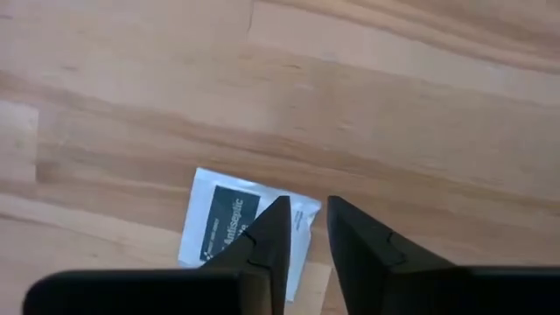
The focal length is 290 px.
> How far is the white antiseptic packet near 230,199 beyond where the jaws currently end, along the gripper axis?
0.017 metres.
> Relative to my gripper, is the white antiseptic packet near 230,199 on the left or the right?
Left.
